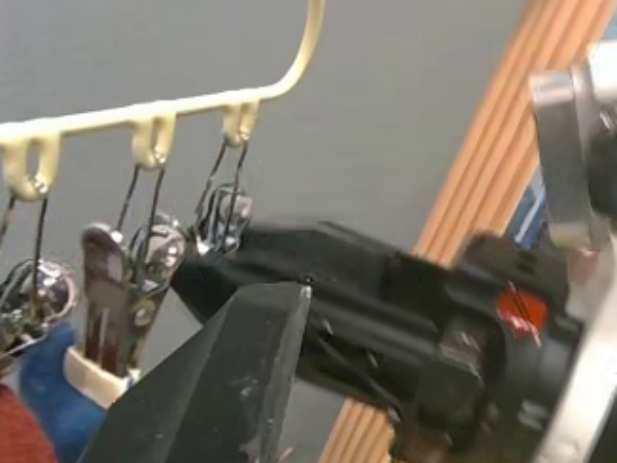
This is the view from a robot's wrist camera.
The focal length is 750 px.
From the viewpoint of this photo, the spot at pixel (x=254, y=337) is 8.1 cm away.
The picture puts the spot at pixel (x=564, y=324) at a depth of 14.8 cm.
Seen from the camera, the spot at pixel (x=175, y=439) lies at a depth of 6.7 cm.
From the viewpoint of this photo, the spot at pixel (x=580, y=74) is 13.4 cm away.
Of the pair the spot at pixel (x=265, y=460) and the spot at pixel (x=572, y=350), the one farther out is the spot at pixel (x=572, y=350).
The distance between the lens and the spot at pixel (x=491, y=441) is 14.9 cm.
